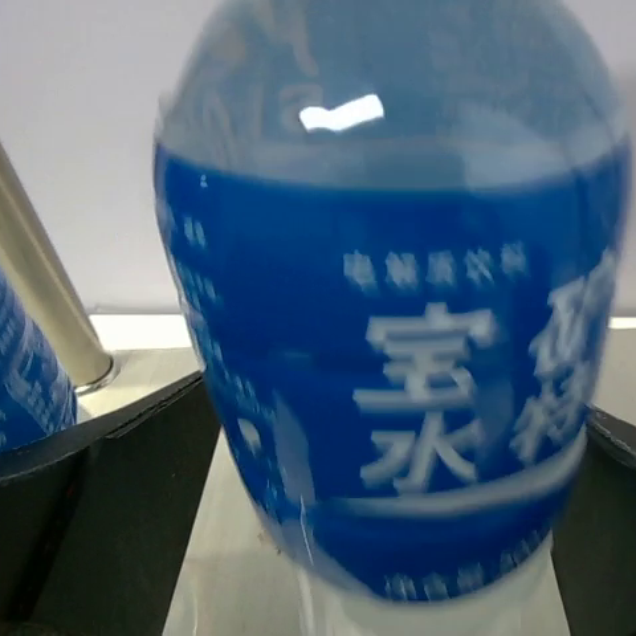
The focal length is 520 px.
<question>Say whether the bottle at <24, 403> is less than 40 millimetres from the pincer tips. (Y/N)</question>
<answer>N.</answer>
